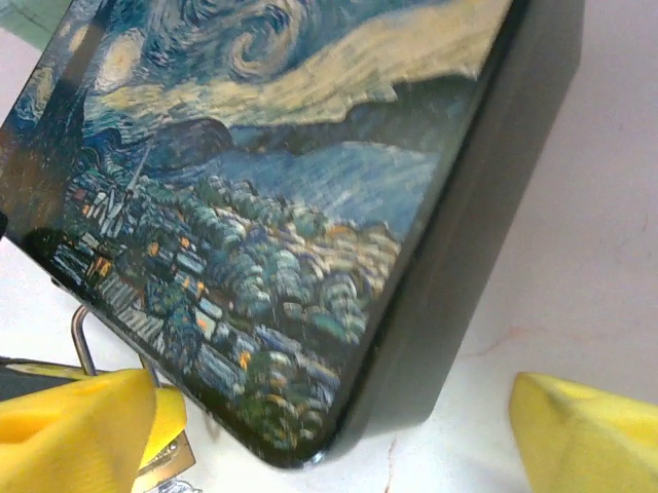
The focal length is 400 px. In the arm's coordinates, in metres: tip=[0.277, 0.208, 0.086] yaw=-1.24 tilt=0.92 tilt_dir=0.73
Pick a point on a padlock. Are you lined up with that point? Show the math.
Padlock: pixel (170, 467)
Where the gripper would land, going straight down: (332, 391)
Gap right in the picture ≈ -0.095 m
Gap up in the picture ≈ -0.029 m
Picture right, in the arm's axes = (cos(yaw), sin(yaw)) = (cos(-1.24), sin(-1.24)) = (0.325, -0.946)
Picture up, in the arm's axes = (-sin(yaw), cos(yaw)) = (0.946, 0.325)
Move = gap right × picture right + gap up × picture up = -0.095 × (0.325, -0.946) + (-0.029) × (0.946, 0.325) = (-0.058, 0.080) m
Target = tip + move = (0.277, 0.208) + (-0.058, 0.080) = (0.219, 0.288) m
Distance to move = √((-0.058)² + 0.080²) = 0.099 m
Lined up (within 0.02 m)? 0.099 ≥ 0.02, so no
